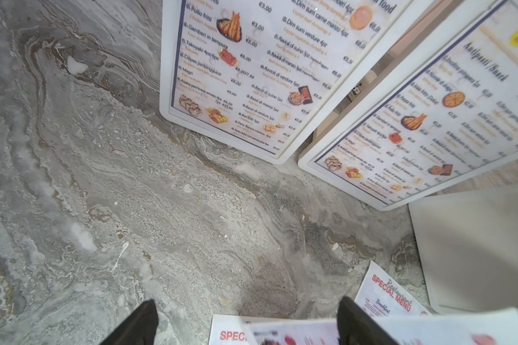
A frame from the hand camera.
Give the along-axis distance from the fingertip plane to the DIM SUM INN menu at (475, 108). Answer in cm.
13.5 cm
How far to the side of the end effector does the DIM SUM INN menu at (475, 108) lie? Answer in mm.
202 mm to the right
